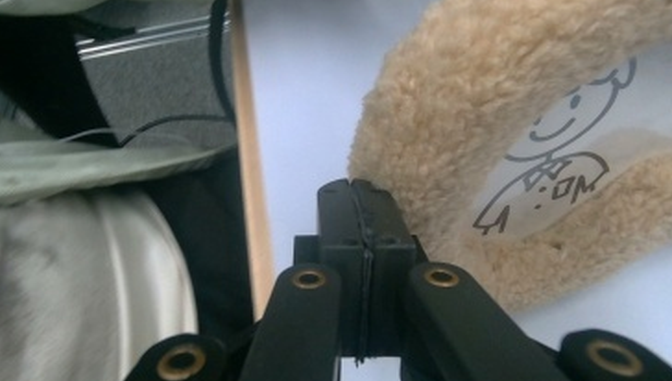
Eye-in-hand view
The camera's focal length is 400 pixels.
- Report the depth value at point (366, 84).
(a) 8.4 inches
(b) 12.4 inches
- a
- what depth is the fleece at (444, 104) at
(a) 29.2 inches
(b) 14.7 inches
(c) 3.7 inches
(d) 7.4 inches
- c
- Is point (48, 331) less than 10 inches away from where the picture was taken?
(a) No
(b) Yes
- b
- Point (399, 176) is how far from the camera?
(a) 4.5 inches
(b) 2.9 inches
- a
- From the camera, how far is point (157, 176)?
(a) 10.5 inches
(b) 7.2 inches
- a
- Tell me how far into the scene point (104, 106) sits, measured from the camera.
(a) 73.3 inches
(b) 43.6 inches
(c) 123.4 inches
(d) 25.9 inches
- b
- How far does the camera sit from point (325, 58)?
(a) 28.3 inches
(b) 15.8 inches
(c) 8.8 inches
(d) 4.9 inches
- c
